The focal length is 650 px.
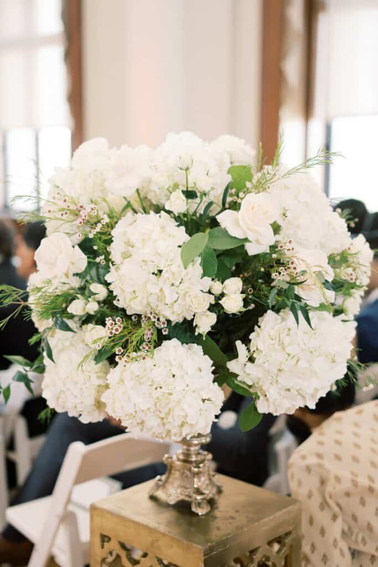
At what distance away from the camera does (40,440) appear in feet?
9.18

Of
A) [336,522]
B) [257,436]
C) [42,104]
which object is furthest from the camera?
[42,104]

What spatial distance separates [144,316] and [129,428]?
7.0 inches

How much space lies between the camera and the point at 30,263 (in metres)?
3.27

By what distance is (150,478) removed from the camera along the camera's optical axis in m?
2.11

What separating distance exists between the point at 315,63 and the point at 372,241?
152 cm

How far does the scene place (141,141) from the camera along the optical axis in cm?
332

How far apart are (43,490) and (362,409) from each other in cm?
123

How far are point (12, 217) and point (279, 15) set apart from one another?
2.45 metres

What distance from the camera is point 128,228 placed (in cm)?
100

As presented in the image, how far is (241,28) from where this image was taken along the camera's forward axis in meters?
3.12

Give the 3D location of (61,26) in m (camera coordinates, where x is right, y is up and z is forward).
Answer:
(-0.87, 1.76, 4.42)

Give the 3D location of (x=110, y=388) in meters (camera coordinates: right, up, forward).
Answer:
(-0.12, -0.16, 1.01)

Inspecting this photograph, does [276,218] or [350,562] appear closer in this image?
[276,218]

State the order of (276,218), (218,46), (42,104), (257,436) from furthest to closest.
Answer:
(42,104), (218,46), (257,436), (276,218)

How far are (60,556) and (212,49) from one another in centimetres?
243

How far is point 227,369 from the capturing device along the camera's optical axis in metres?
1.09

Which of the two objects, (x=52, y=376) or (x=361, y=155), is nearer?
(x=52, y=376)

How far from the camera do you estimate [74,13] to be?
11.7 feet

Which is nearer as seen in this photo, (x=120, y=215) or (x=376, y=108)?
(x=120, y=215)

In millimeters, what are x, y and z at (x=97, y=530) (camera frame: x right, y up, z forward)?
(-173, -467, 1223)

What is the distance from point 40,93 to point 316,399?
4087 mm

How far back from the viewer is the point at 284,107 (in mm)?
3125
